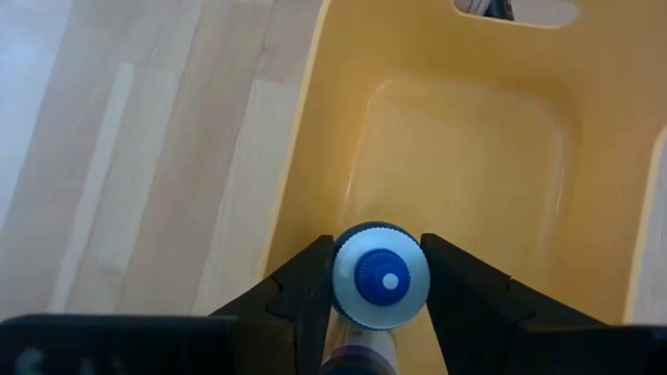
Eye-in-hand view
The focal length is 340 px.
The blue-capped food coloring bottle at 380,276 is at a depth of 86 millimeters.
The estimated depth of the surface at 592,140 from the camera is 165 millimeters.
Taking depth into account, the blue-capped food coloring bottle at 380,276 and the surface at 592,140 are 147 millimeters apart.
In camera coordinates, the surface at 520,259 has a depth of 179 millimeters.
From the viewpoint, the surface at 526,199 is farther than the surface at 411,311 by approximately 95 millimeters.
